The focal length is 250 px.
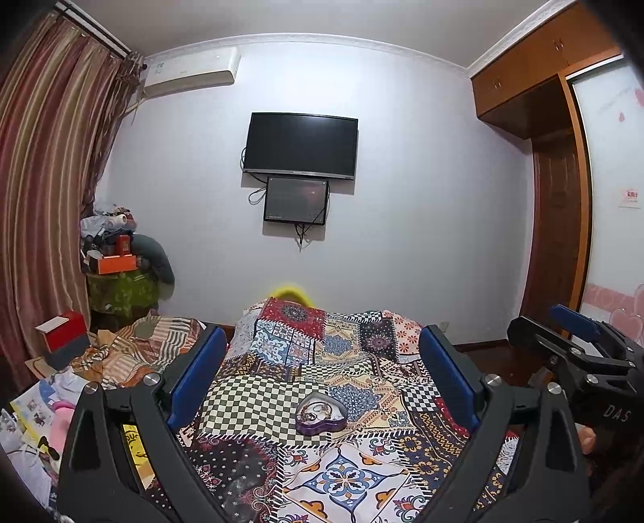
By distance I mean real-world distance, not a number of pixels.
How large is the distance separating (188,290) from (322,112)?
1605mm

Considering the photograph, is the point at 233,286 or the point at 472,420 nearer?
the point at 472,420

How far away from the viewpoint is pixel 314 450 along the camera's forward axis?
1.087ft

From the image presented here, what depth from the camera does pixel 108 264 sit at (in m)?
1.076

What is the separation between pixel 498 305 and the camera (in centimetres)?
181.6

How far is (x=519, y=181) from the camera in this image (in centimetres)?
165.3

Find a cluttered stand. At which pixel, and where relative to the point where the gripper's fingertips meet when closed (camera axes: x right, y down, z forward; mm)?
(121, 290), offset (-1241, 154, 1020)

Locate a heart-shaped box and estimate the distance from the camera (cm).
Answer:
(321, 417), 40.1 cm

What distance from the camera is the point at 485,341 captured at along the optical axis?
1.879m

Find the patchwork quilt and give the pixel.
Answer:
(346,475)

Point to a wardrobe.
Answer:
(564, 225)

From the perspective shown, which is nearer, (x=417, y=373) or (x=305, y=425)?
(x=305, y=425)

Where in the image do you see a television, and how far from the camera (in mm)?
(302,145), 1483 mm

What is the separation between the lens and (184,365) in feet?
0.273

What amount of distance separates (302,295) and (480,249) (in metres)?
1.469

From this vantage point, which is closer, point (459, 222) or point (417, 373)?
point (417, 373)

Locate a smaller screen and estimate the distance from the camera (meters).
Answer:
(296, 200), 1.524 meters

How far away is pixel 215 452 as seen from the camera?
29.0cm

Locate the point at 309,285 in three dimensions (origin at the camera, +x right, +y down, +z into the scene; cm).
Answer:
(-8.8, 17.3, 169.3)

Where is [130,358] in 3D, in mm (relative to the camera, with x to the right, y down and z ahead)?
(-733, 377, 679)

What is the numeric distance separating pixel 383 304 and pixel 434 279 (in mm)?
439

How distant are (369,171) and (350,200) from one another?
0.798 feet

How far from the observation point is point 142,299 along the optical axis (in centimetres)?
135.2
